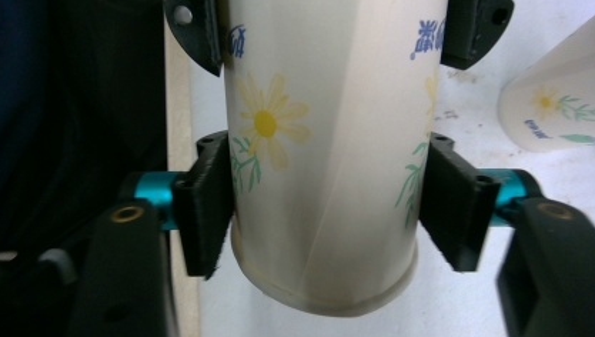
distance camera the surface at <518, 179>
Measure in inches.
2.8

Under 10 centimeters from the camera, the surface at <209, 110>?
no

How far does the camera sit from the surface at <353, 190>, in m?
0.062

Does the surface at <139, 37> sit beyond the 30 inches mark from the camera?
no

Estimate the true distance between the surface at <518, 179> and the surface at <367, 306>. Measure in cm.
4.5

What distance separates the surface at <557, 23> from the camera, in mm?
222

